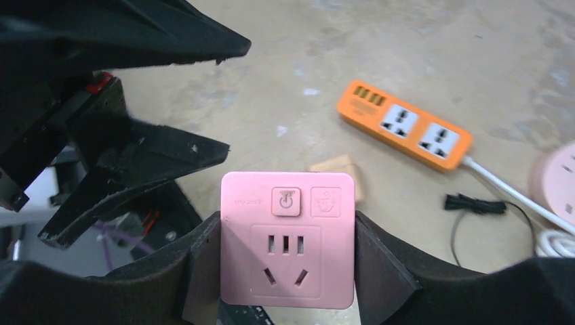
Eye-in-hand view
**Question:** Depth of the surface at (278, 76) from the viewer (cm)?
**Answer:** The surface at (278, 76) is at a depth of 44.9 centimetres.

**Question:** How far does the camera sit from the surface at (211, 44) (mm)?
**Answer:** The surface at (211, 44) lies at roughly 139 millimetres from the camera.

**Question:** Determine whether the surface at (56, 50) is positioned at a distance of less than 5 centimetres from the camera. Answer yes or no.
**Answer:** no

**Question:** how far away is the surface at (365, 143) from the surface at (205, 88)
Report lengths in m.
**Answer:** The direct distance between the surface at (205, 88) and the surface at (365, 143) works out to 0.278 metres.

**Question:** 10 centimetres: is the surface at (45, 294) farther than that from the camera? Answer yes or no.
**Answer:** no

